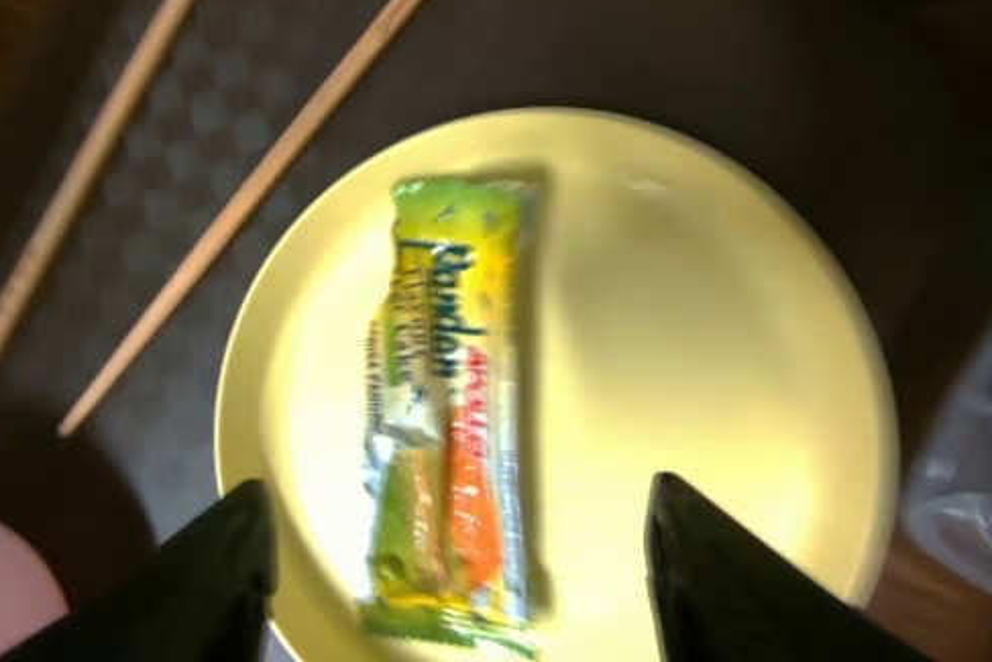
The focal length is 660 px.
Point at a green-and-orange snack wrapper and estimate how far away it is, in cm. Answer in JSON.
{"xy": [447, 563], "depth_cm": 19.4}
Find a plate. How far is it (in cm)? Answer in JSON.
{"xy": [705, 365], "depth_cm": 19.6}
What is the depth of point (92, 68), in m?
0.227
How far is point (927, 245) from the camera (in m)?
0.193
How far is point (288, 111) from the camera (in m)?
0.218
